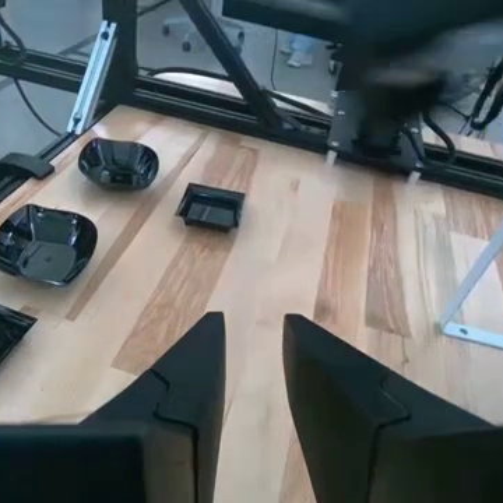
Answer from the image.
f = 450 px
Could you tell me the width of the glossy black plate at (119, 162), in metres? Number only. 0.086
